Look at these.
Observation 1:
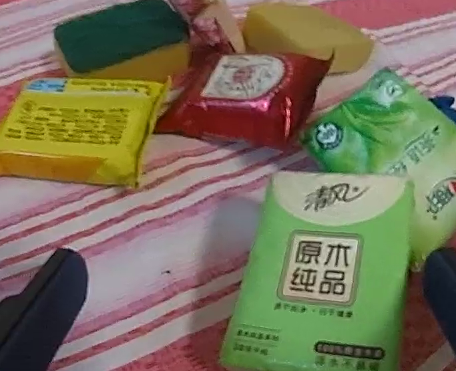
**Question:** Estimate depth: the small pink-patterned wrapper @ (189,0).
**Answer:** 179 mm.

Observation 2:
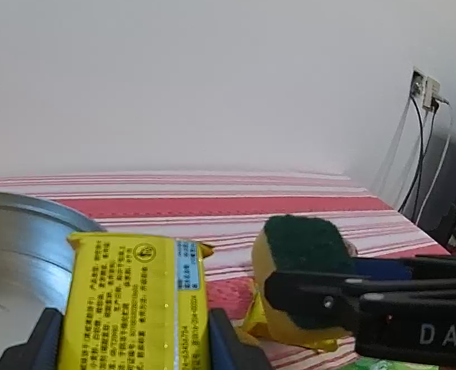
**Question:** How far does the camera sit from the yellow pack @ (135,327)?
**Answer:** 102 mm.

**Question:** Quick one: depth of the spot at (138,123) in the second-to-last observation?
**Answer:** 166 mm.

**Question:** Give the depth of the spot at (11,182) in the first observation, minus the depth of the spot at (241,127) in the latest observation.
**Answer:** -409 mm.

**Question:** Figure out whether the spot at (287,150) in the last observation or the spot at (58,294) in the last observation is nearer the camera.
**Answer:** The spot at (58,294) in the last observation.

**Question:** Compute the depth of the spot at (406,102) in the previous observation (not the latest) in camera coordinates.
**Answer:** 155 mm.

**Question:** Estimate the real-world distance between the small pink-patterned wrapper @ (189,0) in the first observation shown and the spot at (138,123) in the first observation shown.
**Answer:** 65 mm.

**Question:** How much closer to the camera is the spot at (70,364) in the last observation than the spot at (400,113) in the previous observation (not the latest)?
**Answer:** 67 mm.

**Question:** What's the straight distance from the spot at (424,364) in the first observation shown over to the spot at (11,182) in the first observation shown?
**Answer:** 184 mm.

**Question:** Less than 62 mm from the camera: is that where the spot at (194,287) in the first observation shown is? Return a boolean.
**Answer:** False

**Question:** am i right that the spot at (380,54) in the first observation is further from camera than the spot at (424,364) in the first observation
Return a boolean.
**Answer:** True

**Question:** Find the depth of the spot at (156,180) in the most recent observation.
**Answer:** 486 mm.

